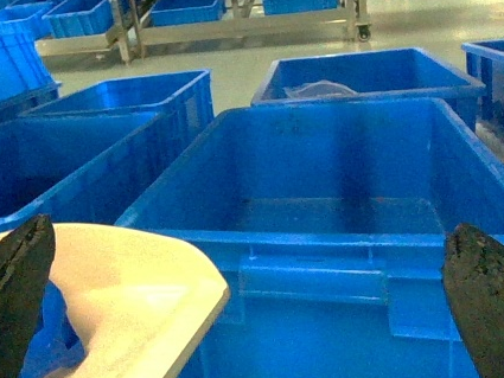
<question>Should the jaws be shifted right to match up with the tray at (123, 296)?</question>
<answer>No.</answer>
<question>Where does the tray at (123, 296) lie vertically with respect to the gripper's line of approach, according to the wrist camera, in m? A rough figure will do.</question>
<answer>Down 0.18 m.</answer>
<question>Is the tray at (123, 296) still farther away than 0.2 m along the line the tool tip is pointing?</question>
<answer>No.</answer>
